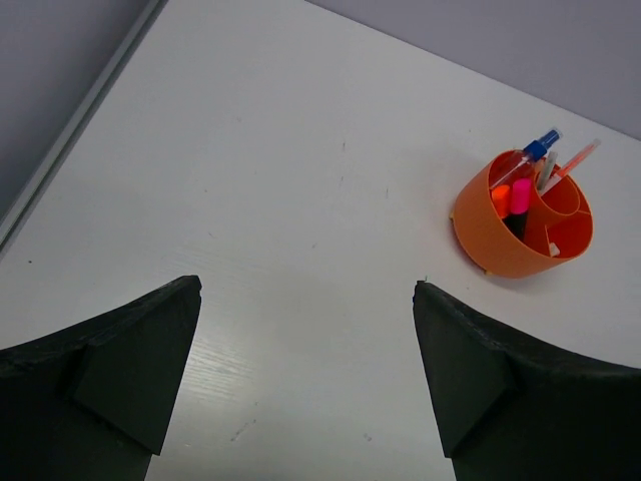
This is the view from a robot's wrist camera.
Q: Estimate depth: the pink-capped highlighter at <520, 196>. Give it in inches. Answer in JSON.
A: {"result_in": 16.7}
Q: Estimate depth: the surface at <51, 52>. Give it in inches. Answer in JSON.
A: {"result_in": 17.2}
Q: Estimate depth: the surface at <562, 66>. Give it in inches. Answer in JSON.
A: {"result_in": 25.7}
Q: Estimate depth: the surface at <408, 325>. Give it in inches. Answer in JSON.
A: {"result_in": 17.9}
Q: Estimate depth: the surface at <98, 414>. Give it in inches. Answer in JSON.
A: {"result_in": 3.3}
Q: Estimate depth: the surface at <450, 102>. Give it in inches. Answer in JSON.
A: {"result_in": 24.9}
